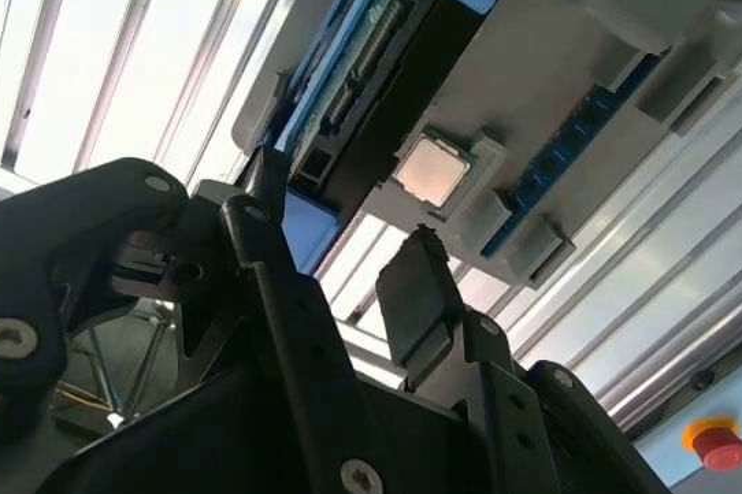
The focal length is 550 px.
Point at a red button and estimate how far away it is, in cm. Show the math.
Position in the image: (722, 449)
Edge pixels: (703, 460), (738, 437)
Span in the image = √((738 - 703)² + (460 - 437)²) = 42 px
Physical span ≈ 2.8 cm
Distance from the camera = focal length · physical span / span in the image = 550 · 2.8 / 42 = 36.7 cm
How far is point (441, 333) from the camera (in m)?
0.12
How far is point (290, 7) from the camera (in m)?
0.27
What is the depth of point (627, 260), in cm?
34.6
